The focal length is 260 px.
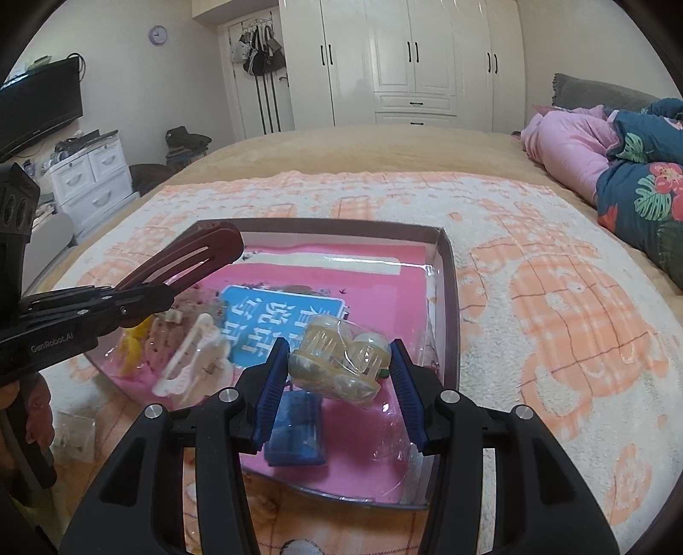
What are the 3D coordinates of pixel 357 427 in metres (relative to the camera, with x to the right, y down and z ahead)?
(0.011, 0.087, 0.138)

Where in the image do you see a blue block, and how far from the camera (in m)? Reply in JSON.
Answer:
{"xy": [295, 431], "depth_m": 0.117}

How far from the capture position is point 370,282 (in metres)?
0.24

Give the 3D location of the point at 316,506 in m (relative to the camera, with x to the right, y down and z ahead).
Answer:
(-0.012, 0.121, 0.102)

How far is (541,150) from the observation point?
1.814 feet

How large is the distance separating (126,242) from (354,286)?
455 mm

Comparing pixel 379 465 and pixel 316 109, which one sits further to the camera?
pixel 316 109

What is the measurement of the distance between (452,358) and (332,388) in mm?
74

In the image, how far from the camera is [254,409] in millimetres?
73

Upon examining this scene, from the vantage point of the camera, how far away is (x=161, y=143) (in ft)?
5.52

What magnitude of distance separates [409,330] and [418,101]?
2.56 meters

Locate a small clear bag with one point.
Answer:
(72, 431)

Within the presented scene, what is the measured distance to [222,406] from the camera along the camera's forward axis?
0.07m

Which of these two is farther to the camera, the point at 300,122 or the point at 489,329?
the point at 300,122

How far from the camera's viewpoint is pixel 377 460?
0.395 feet

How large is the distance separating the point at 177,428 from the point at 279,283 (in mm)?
194

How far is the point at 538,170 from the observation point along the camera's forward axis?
0.59 meters

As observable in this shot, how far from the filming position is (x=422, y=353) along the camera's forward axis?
6.84 inches

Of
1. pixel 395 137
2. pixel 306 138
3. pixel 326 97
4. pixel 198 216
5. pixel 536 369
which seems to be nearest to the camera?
pixel 536 369
